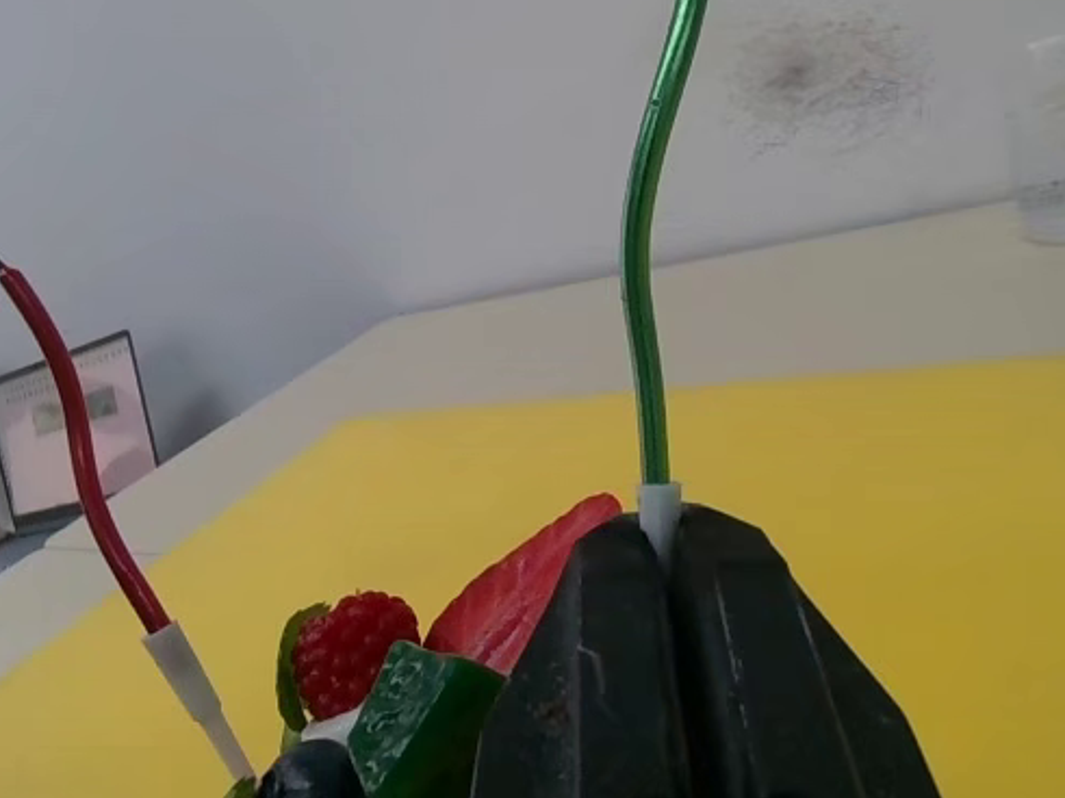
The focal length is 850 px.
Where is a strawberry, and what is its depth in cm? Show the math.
Pixel: (339, 647)
Edge pixels: (299, 694), (396, 598)
Size in the image = sqrt((396 - 299)^2 + (694 - 598)^2) = 136 px
Physical size: about 1.9 cm
Distance = focal length * physical size / size in the image = 850 * 1.9 / 136 = 11.9 cm
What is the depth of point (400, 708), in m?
0.101
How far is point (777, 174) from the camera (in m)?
0.590
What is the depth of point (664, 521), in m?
0.093
